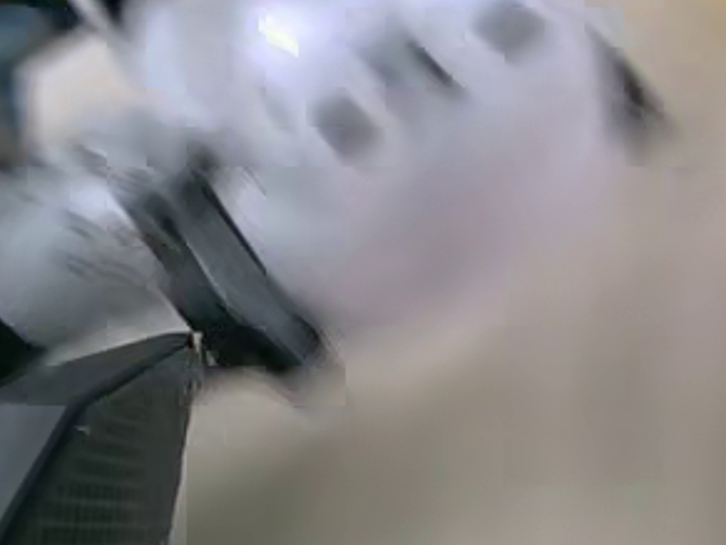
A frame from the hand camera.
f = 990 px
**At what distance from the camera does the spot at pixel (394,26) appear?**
About 13.4 centimeters.

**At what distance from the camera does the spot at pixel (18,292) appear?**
About 30.8 centimeters.

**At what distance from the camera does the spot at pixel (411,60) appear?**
About 13.4 centimeters.

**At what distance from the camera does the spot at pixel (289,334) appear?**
About 16.1 centimeters.

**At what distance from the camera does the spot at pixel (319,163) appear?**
About 13.6 centimeters.

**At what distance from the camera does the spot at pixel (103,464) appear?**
About 7.9 centimeters.

